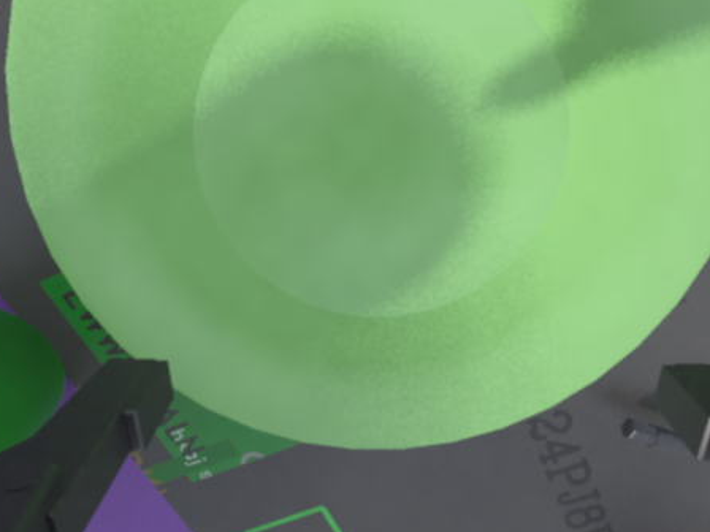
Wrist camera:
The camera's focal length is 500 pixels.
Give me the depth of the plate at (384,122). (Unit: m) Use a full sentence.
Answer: Seen from the camera, the plate at (384,122) lies at a depth of 0.148 m.
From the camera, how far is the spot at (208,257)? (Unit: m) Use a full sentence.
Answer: The camera is separated from the spot at (208,257) by 0.163 m.
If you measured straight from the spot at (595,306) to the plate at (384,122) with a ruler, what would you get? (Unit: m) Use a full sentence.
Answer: A straight line from the spot at (595,306) to the plate at (384,122) would be 0.091 m long.
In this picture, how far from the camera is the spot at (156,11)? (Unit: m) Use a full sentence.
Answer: The camera sees the spot at (156,11) at a depth of 0.129 m.
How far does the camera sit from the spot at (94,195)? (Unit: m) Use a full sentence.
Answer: The camera's distance to the spot at (94,195) comes out to 0.145 m.
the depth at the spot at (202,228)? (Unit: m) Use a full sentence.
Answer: The estimated depth of the spot at (202,228) from the camera is 0.160 m.
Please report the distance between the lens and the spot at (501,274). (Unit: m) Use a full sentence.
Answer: The spot at (501,274) appears at a camera distance of 0.169 m.
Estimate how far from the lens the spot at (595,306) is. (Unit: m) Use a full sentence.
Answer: The estimated depth of the spot at (595,306) from the camera is 0.162 m.
